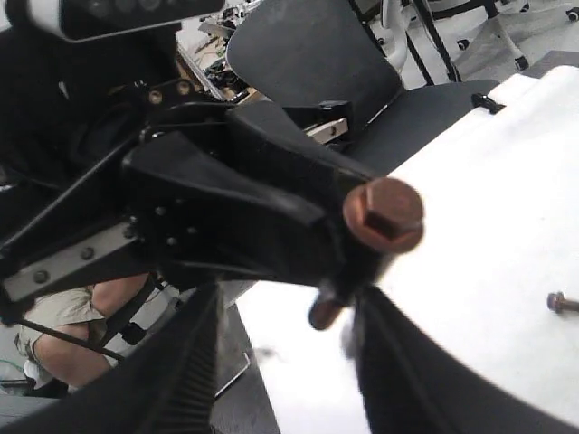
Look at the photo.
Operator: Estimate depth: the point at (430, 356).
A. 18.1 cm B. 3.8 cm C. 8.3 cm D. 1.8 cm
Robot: C.
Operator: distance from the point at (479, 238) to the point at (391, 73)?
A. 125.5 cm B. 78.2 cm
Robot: A.
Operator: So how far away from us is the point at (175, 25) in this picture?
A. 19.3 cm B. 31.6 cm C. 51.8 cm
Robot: A.
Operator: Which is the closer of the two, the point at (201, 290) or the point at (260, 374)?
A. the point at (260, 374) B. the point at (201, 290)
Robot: B.
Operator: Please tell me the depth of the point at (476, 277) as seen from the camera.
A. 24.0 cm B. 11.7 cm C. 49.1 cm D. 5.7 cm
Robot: C.
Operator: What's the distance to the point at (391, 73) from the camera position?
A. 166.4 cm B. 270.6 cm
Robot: A.
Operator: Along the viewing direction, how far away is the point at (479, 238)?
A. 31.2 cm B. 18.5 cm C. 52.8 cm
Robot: C.
